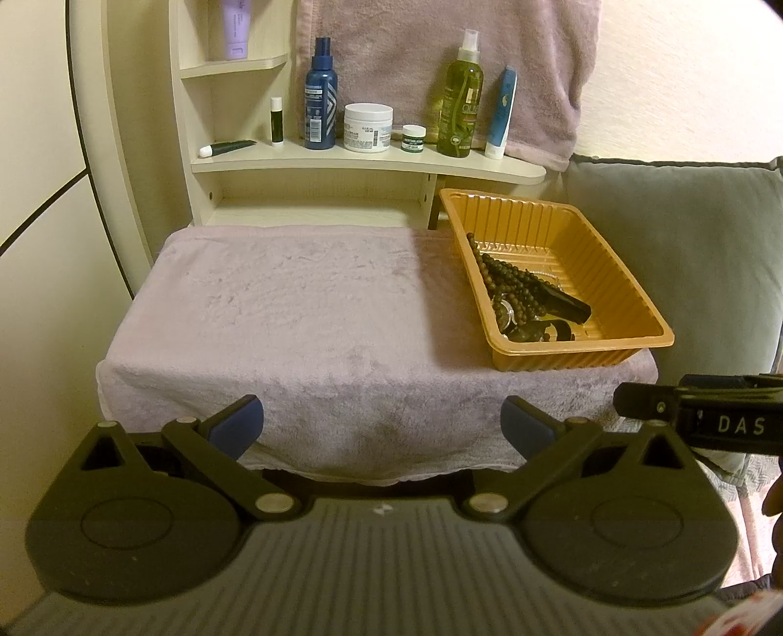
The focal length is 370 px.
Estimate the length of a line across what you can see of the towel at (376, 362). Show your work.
Actual size ~ 32.2 cm
Endpoints: (373, 483), (381, 228)
Apparent size = sqrt((381 - 373)**2 + (483 - 228)**2) = 255 px
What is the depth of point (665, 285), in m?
0.342
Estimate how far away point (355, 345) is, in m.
0.328
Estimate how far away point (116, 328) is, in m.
0.542
